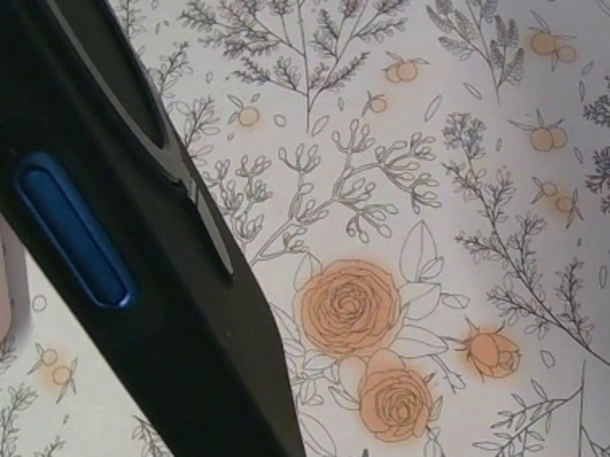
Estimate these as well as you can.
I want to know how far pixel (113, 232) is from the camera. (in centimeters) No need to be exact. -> Approx. 8 cm.
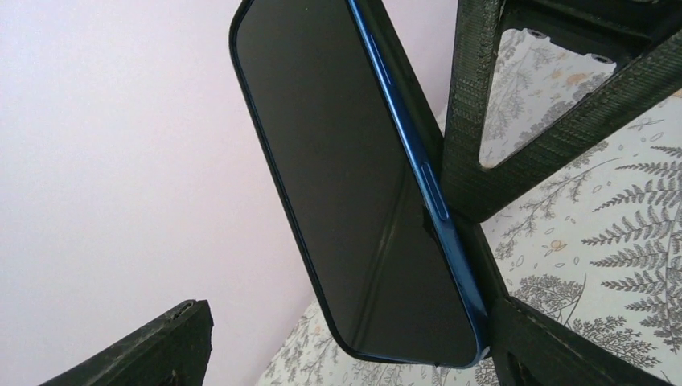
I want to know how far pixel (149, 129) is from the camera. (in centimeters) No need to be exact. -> Approx. 37 cm.
